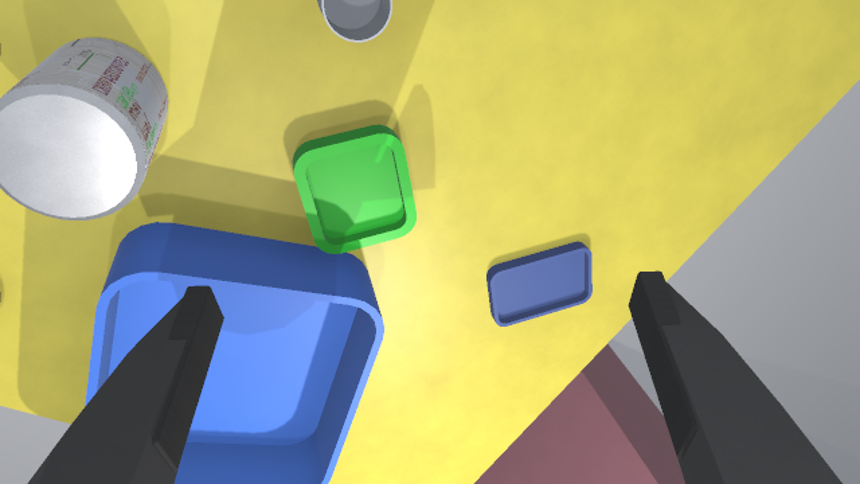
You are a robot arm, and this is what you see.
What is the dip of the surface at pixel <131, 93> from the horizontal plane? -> approx. 90 degrees
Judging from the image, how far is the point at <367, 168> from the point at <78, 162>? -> approx. 0.201 metres
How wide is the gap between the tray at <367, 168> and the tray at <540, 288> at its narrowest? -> approx. 0.098 metres
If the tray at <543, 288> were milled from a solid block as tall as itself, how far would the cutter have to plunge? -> approx. 0.008 metres
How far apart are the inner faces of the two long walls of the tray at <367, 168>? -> approx. 0.066 metres
